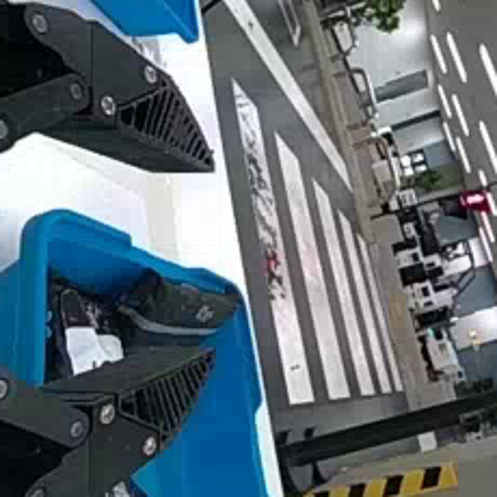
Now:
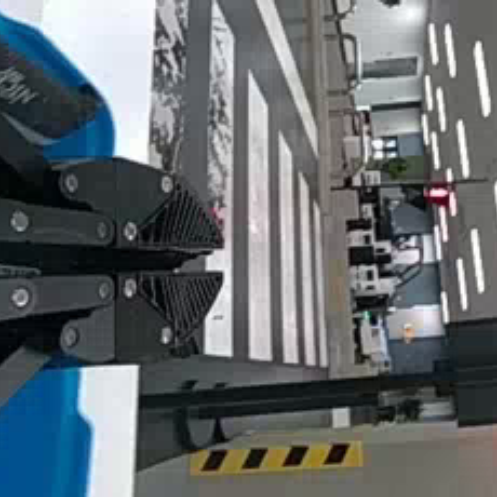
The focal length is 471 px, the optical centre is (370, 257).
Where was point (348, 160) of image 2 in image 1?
[381, 185]
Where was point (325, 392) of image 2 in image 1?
[407, 423]
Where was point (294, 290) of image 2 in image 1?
[357, 324]
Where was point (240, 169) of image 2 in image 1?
[286, 226]
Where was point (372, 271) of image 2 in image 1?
[427, 287]
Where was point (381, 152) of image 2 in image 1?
[410, 168]
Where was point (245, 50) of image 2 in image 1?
[267, 114]
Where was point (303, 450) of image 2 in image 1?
[399, 479]
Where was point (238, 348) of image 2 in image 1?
[318, 392]
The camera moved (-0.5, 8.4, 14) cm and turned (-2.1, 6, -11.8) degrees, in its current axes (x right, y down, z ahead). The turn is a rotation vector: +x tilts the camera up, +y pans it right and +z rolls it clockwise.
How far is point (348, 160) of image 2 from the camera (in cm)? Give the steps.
In image 1: (381, 185)
Lens distortion: small
With the camera's turn undone = (381, 185) rotated by (2.1, -6, 11.8) degrees = (348, 166)
Shift in y = 166 - 160 = 6 px, too small to triangulate
Depth by eye ≈ 803.0 cm
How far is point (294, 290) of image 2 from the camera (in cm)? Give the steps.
In image 1: (357, 324)
Lens distortion: small
With the camera's turn undone = (357, 324) rotated by (2.1, -6, 11.8) degrees = (296, 298)
Shift in y = 298 - 290 = 8 px, too small to triangulate
Depth by eye ≈ 457.3 cm
